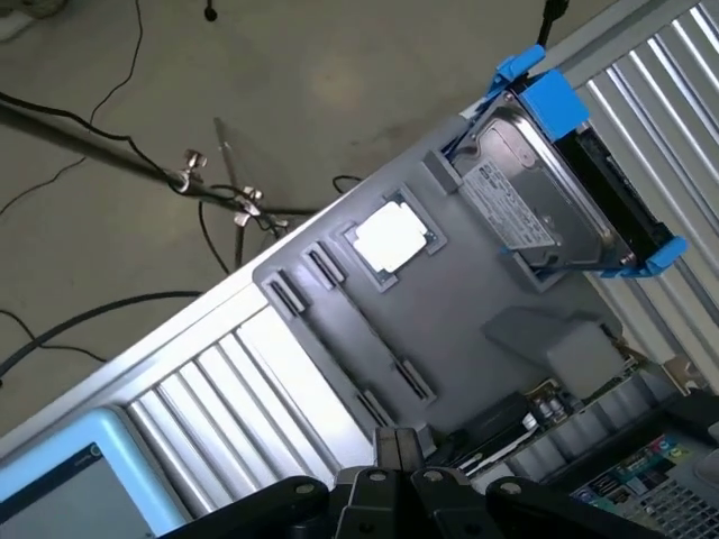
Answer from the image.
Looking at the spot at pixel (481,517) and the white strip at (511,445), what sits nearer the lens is the spot at pixel (481,517).
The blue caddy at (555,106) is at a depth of 7.4 in.
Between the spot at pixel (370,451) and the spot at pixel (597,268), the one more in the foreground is the spot at pixel (597,268).
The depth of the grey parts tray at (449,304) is 13.5 in.
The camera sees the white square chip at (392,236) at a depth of 12.9 in.
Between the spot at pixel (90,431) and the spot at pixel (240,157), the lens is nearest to the spot at pixel (90,431).
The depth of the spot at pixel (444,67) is 47.1 in.
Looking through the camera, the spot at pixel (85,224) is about 47.9 in away.
